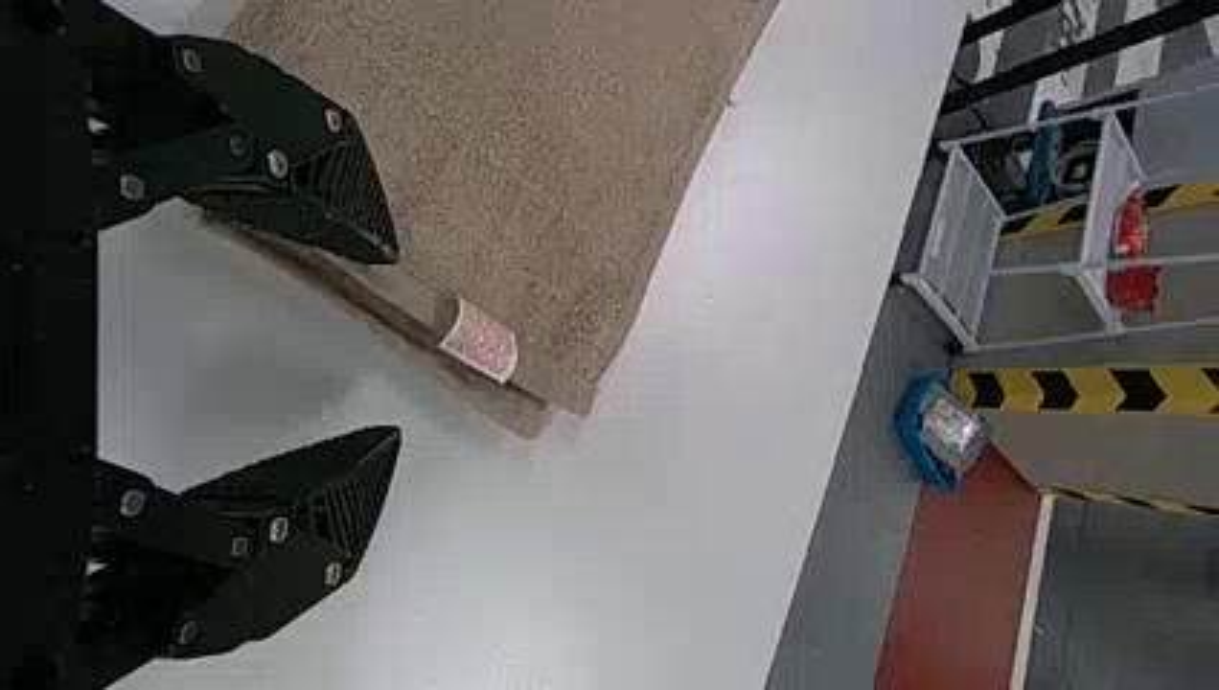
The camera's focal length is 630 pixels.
Operator: On the screen, to get to the label, which vertical direction does the towel at (533, 159) need to take?
Robot: Down
Operator: Does the label span less than 1.4 in in width? Return a boolean.
Robot: True
